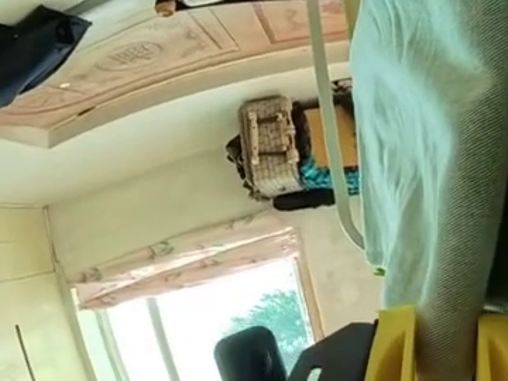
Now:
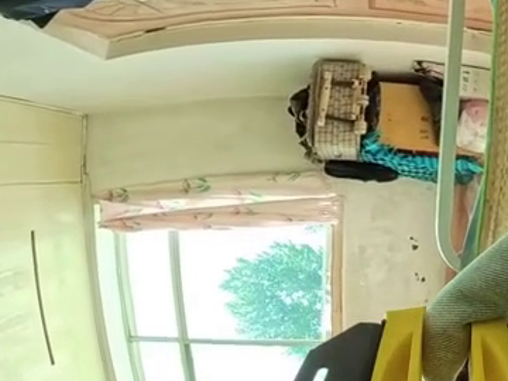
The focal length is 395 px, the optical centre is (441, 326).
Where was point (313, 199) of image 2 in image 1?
[271, 237]
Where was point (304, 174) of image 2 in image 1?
[257, 215]
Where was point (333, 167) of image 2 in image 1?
[282, 201]
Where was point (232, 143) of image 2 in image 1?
[185, 201]
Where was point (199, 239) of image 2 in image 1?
[176, 300]
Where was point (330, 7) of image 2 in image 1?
[236, 51]
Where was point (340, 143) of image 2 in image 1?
[278, 175]
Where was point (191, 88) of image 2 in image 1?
[135, 158]
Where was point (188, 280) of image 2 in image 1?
[174, 341]
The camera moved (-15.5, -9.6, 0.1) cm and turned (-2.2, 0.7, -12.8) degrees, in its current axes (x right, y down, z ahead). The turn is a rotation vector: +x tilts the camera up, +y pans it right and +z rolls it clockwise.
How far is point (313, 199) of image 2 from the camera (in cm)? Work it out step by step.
Match in image 1: (271, 237)
Lens distortion: too large to triangulate
Depth by eye ≈ 242.0 cm
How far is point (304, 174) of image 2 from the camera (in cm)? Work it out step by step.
Match in image 1: (257, 215)
Lens distortion: too large to triangulate
Depth by eye ≈ 234.4 cm
